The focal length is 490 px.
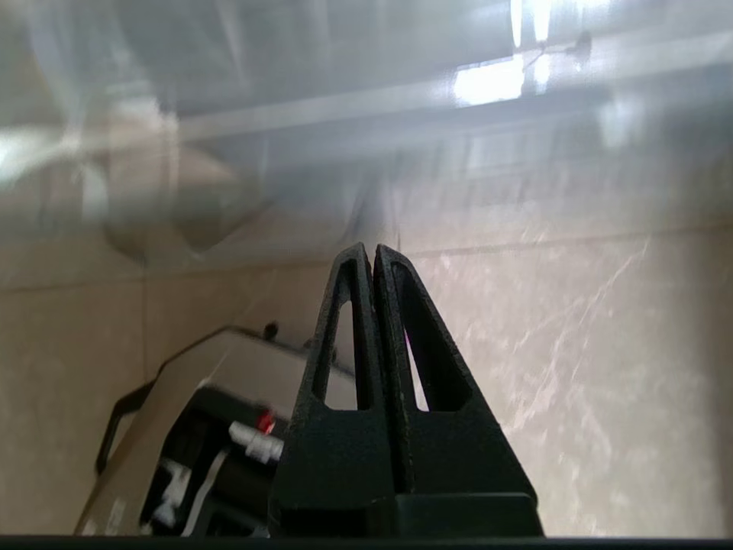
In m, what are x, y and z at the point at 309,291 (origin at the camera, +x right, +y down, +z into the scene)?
(-0.129, 0.036, 1.087)

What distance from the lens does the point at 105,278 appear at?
3.954 feet

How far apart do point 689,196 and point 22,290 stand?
61.18 inches

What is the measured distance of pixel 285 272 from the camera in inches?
43.48

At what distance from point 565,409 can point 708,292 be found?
0.330m

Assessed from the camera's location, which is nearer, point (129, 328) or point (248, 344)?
point (248, 344)

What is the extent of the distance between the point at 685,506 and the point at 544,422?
0.266 metres

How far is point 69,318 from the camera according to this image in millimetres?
1222

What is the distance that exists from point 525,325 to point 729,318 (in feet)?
1.126

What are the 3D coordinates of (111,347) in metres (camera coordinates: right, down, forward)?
(-0.638, 0.180, 1.191)

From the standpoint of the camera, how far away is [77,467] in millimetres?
1194

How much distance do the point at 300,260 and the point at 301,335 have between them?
165mm

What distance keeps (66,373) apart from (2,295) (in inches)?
11.82

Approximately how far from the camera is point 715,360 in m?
0.931

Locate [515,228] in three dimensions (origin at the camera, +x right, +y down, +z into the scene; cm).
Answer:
(29.1, -9.2, 101.1)

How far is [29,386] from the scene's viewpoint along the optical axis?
48.79 inches

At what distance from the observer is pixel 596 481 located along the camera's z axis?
94.6cm

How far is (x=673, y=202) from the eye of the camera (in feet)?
3.139

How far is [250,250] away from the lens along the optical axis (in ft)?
3.693
